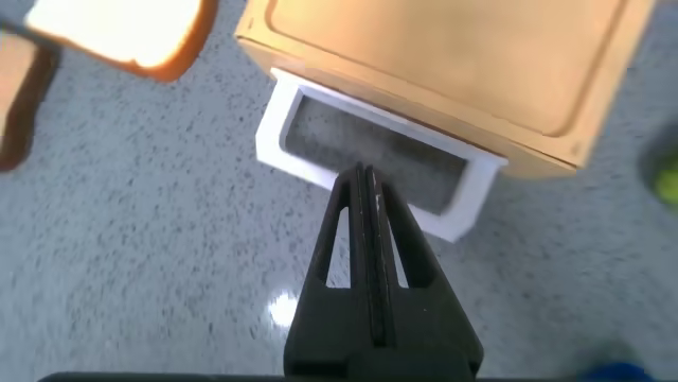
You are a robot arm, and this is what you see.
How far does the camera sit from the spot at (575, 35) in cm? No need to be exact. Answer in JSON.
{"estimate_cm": 17}
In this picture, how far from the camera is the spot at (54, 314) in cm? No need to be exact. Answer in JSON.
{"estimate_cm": 28}
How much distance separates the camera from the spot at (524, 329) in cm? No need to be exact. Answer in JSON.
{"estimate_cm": 24}
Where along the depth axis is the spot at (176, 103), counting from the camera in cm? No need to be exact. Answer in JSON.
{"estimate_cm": 27}
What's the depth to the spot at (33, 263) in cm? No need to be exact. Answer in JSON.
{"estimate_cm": 28}
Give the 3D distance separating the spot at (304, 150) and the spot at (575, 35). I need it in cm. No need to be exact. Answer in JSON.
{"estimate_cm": 18}
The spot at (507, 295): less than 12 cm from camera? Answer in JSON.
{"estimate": false}
